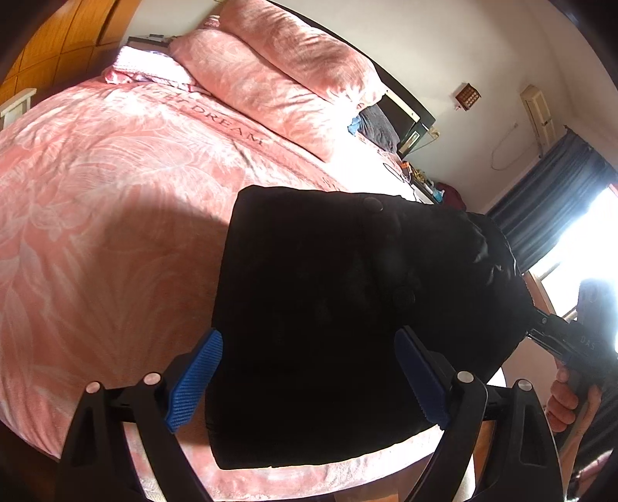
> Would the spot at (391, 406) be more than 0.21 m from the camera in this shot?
no
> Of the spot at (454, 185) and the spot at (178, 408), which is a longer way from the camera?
spot at (454, 185)
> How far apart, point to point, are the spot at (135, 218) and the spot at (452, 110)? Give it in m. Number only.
2.45
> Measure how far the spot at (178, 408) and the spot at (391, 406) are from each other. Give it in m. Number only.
0.11
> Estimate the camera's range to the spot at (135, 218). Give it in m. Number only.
0.21
